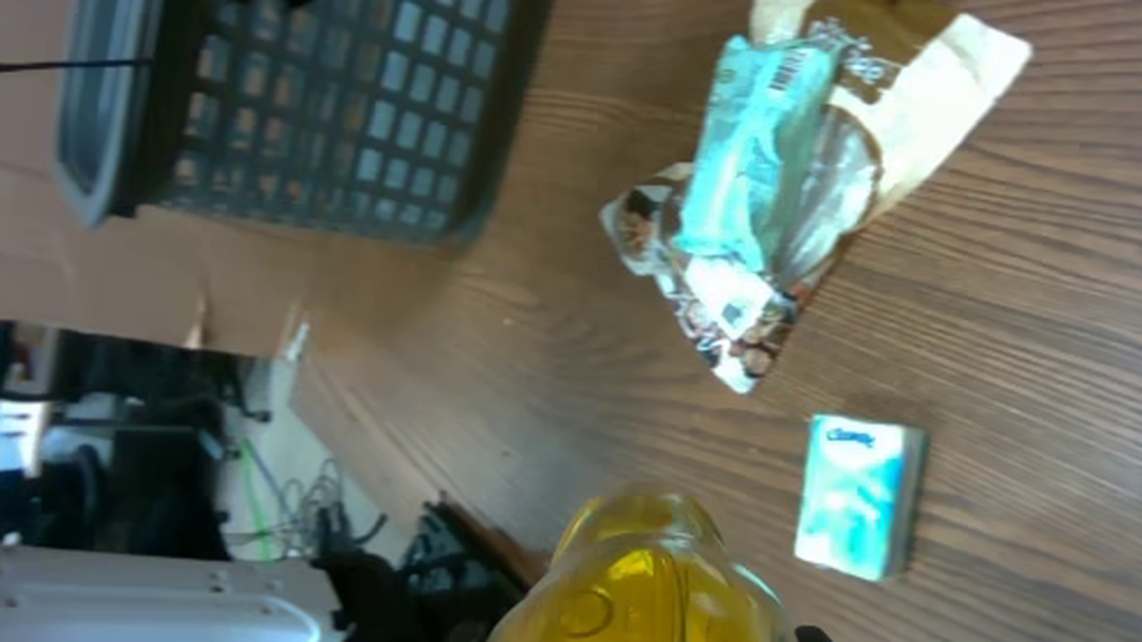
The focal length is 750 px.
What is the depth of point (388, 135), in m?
0.57
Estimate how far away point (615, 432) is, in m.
0.53
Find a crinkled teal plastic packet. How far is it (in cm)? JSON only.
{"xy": [772, 84], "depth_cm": 38.3}
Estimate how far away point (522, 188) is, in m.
0.64
